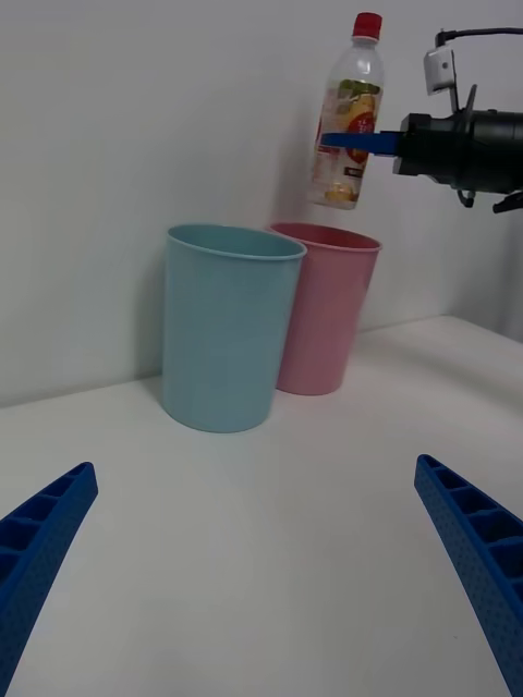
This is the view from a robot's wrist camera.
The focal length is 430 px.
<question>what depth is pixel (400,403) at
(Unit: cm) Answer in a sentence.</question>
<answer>Relative to the camera, pixel (400,403) sits at a depth of 60.1 centimeters.</answer>
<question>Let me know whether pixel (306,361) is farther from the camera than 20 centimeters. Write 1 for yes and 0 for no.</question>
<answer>1</answer>
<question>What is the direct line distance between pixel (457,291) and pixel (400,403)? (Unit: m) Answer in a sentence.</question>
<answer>From pixel (457,291) to pixel (400,403) it is 0.546 meters.</answer>
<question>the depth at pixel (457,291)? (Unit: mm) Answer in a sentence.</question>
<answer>The estimated depth of pixel (457,291) from the camera is 1020 millimeters.</answer>
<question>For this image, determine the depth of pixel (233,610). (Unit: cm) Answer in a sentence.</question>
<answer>In this image, the depth of pixel (233,610) is roughly 29.5 centimeters.</answer>
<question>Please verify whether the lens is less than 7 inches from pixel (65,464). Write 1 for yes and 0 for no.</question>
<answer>0</answer>
